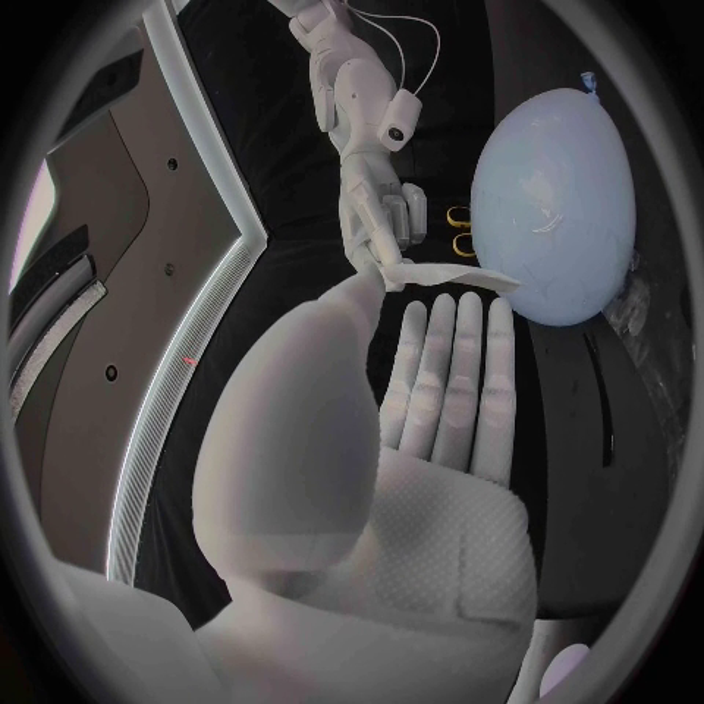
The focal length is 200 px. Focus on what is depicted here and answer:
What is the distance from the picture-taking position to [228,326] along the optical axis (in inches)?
45.97

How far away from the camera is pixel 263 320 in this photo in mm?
1083

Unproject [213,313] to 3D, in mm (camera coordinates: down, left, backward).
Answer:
(-216, 967, -1163)

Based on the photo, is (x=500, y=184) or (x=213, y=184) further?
(x=213, y=184)

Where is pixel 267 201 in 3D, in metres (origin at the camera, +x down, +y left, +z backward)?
(-0.922, 0.663, -1.280)

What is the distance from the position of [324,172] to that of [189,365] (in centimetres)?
132.3

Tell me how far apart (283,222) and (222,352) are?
2.982ft

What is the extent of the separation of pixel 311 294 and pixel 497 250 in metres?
0.983

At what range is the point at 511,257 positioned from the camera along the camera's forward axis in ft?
0.453

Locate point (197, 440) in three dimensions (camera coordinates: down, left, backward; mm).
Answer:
(388, 862, -858)

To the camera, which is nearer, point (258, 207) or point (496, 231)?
point (496, 231)

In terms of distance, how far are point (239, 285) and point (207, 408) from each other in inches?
29.81

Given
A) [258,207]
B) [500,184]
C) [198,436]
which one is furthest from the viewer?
[258,207]

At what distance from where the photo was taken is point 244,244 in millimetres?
1302

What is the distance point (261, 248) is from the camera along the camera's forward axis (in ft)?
4.760

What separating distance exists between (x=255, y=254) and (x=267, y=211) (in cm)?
28.9

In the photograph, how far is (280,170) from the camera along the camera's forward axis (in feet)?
3.609

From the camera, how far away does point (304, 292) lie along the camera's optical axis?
107.3cm

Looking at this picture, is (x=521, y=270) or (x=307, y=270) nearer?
(x=521, y=270)

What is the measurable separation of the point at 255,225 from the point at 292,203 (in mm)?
351

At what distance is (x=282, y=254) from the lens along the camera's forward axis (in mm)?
1337

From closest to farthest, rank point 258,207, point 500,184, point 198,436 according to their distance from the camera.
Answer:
point 500,184 < point 198,436 < point 258,207

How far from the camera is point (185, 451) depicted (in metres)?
0.850
